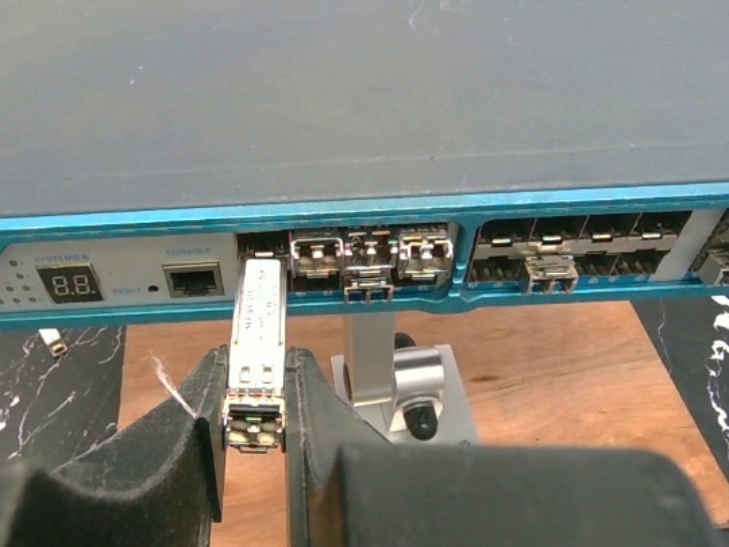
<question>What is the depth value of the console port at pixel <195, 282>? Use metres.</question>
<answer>0.164 metres.</answer>
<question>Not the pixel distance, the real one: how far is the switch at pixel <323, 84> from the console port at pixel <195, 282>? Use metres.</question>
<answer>0.079 metres.</answer>
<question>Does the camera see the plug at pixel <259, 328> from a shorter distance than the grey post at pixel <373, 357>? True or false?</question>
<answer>True.</answer>
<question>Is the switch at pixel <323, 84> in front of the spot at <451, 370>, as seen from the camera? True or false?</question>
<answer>True.</answer>
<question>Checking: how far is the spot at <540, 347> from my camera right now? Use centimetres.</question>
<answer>50.5 centimetres.</answer>
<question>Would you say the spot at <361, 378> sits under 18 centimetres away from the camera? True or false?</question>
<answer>False.</answer>
